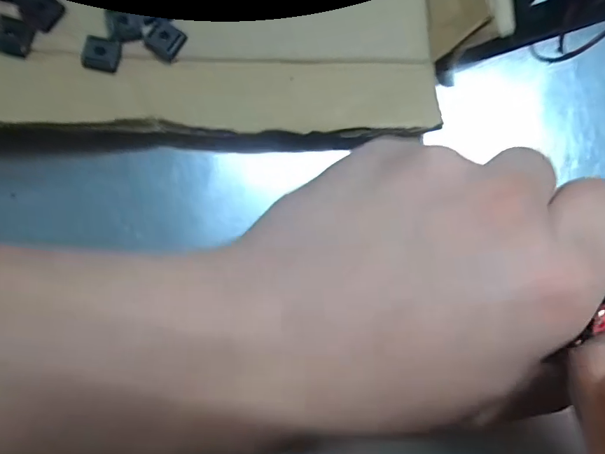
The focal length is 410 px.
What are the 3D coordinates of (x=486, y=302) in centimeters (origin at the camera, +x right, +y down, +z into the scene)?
(4.4, 1.8, 9.9)

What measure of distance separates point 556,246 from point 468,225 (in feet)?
0.073

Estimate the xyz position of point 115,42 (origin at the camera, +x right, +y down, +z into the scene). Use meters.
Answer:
(-0.077, -0.075, 0.169)

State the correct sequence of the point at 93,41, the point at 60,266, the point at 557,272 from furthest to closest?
the point at 93,41, the point at 60,266, the point at 557,272

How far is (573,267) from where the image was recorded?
10.0cm

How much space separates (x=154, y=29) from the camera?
172 millimetres

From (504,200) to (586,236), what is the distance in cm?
2.5

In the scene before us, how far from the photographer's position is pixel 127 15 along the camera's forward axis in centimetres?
17.1

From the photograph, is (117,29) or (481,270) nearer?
(481,270)

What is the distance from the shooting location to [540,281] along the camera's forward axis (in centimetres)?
9.8

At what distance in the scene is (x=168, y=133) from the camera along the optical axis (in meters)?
0.164

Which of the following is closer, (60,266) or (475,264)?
(475,264)

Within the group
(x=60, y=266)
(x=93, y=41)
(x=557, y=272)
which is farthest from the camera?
(x=93, y=41)

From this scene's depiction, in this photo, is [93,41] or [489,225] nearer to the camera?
[489,225]

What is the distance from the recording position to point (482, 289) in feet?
0.326

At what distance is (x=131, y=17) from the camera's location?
0.171m

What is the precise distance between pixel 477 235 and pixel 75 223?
0.457 ft

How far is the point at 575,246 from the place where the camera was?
103mm

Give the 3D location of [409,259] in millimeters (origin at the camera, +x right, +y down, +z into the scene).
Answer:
(27, 8, 104)

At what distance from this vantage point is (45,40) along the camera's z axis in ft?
0.548

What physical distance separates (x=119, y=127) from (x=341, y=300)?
0.115 m

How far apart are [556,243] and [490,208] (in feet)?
0.061
